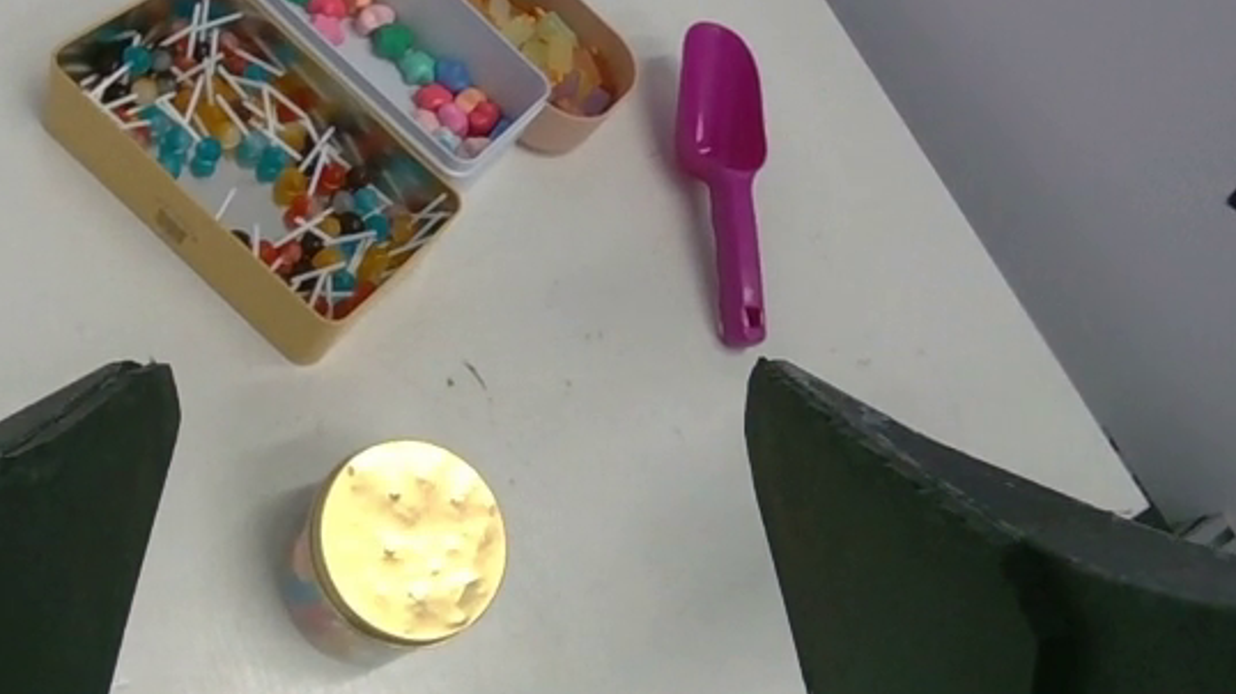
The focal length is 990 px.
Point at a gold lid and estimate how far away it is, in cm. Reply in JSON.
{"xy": [405, 538], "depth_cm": 39.9}
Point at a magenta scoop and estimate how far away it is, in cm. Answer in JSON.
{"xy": [717, 122], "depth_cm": 65.6}
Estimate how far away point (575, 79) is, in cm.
63.5
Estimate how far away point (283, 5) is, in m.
0.515
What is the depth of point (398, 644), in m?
0.382
